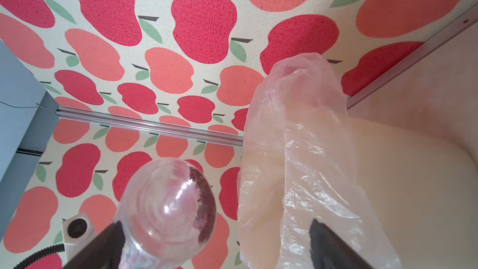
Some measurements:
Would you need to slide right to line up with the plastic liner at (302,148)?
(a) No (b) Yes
b
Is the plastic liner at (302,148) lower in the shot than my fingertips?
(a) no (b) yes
a
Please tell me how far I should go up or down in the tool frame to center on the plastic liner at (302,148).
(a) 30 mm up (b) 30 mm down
b
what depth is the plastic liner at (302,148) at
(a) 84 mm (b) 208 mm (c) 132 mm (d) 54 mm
b
